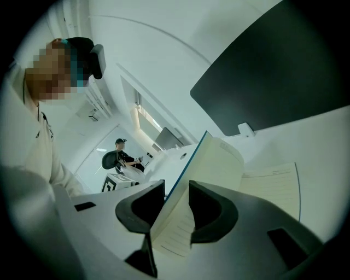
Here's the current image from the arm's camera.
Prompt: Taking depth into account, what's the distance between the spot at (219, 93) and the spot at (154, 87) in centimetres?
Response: Just about 51.5cm.

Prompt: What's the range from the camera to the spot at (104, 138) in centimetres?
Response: The depth is 226.3cm.

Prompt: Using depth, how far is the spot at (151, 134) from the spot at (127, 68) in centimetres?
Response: Somewhere around 172.3cm.

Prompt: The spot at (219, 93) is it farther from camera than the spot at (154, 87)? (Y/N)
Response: N

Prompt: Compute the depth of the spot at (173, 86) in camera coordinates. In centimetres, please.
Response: Roughly 44.0cm from the viewpoint.

